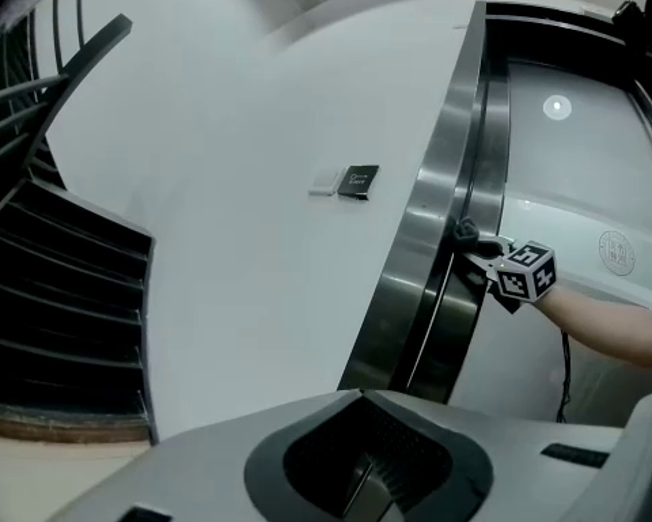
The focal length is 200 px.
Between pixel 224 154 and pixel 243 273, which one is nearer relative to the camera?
pixel 243 273

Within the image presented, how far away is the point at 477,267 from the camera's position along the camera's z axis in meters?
0.323

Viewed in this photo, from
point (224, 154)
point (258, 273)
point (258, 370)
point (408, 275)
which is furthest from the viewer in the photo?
point (224, 154)

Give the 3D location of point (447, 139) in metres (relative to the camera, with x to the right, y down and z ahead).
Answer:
(0.247, -0.269, 0.358)

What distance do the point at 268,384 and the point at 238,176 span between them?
868 millimetres

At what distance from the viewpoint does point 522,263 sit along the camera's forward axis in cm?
22.0

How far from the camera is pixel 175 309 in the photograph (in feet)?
2.713

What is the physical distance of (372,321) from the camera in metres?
0.301

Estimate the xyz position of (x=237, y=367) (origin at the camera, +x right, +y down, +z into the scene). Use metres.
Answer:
(-0.237, 0.266, 0.480)

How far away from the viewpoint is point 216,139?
1300 mm

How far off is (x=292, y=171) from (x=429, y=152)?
455 mm

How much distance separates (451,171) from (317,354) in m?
0.431

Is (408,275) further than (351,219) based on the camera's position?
No

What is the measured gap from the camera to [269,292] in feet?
1.670

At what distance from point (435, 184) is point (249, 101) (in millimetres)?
1628

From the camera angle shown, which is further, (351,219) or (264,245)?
(264,245)

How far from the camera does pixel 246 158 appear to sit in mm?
954

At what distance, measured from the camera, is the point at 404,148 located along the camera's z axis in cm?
46.3

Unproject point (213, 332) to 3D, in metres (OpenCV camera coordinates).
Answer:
(-0.353, 0.212, 0.593)

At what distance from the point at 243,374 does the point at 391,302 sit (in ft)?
1.334

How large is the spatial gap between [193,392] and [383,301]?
699 mm

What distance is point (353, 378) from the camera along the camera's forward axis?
0.279 meters

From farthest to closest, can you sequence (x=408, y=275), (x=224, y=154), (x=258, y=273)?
(x=224, y=154), (x=258, y=273), (x=408, y=275)
